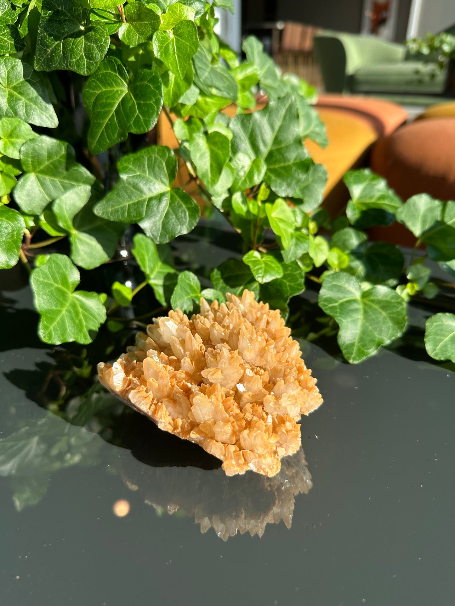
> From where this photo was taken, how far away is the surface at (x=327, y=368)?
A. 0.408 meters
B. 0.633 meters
B
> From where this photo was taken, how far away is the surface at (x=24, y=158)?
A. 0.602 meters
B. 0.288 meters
A
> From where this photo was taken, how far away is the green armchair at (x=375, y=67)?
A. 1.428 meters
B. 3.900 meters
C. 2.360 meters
B
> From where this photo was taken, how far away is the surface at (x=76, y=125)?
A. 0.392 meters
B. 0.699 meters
B
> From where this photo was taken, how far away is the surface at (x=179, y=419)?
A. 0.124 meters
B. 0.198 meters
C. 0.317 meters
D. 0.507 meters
D
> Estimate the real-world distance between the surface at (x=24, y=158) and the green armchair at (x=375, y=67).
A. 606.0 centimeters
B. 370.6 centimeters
B
